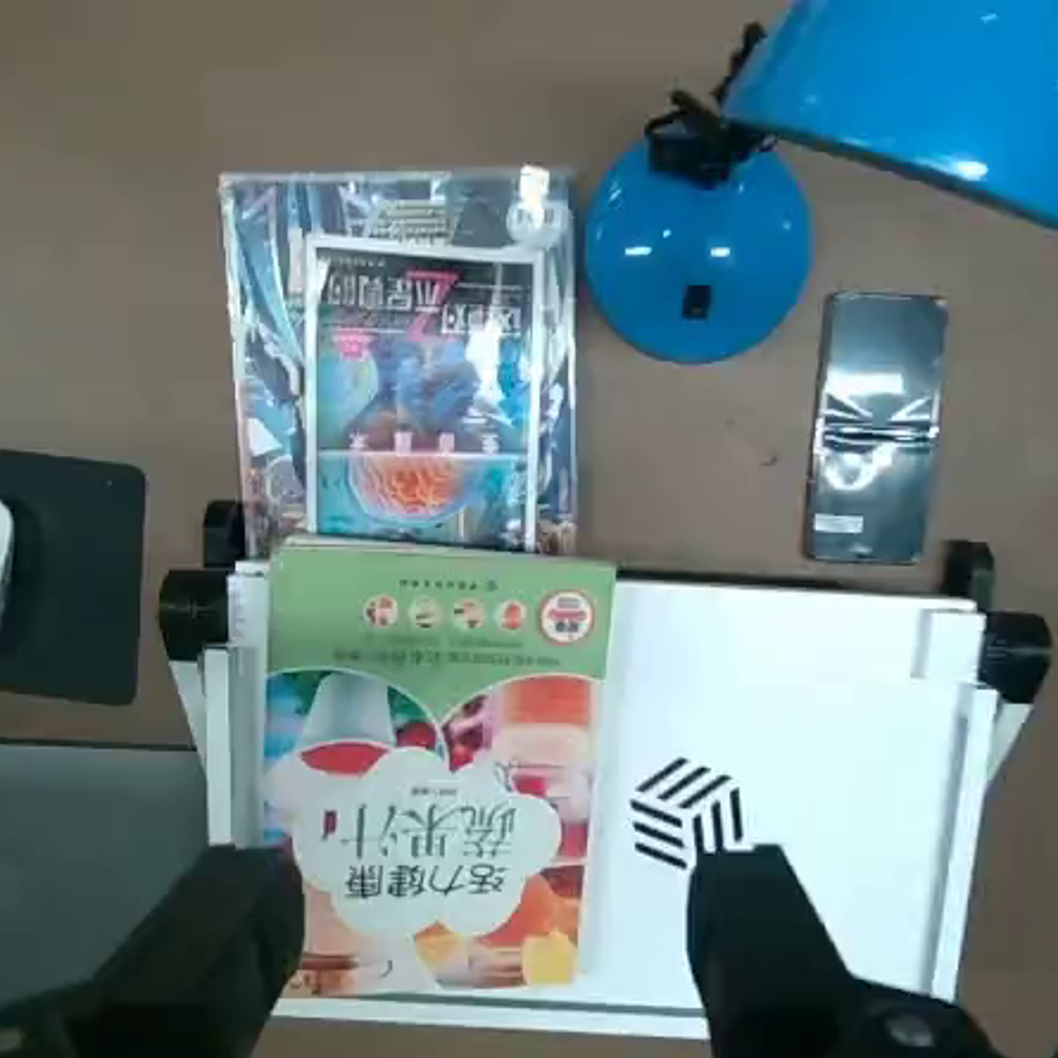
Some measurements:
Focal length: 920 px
1. How far off is the black phone seen at (883, 426) from the blue-and-red magazine seen at (410, 360), in m?
0.296m
2. What does the black phone measure lengthwise, in m?
0.168m
3. For this image, determine the depth of the blue-and-red magazine. [m]
0.550m
4. the depth at the black phone, in m?
0.577m
